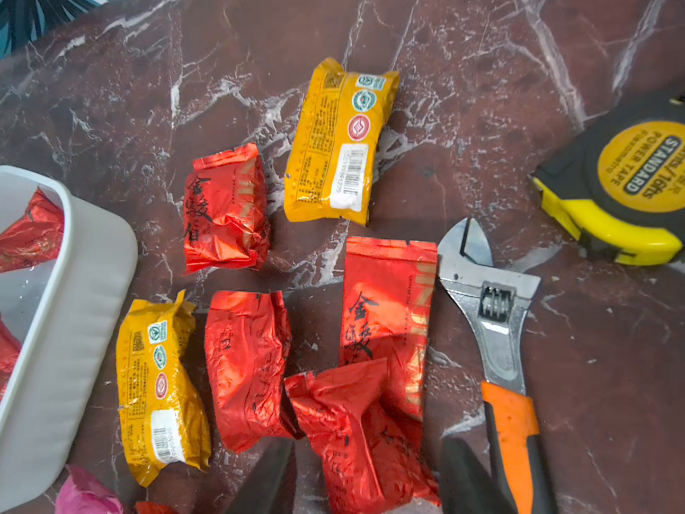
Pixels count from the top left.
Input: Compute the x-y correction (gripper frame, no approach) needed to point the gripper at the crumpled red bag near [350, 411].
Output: In the end effector's frame, pointing the fingers straight at the crumpled red bag near [350, 411] calls for a shift of 0.01 m to the left and 0.05 m down.
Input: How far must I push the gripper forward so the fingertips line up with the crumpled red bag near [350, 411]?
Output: The crumpled red bag near [350, 411] is 0.05 m ahead.
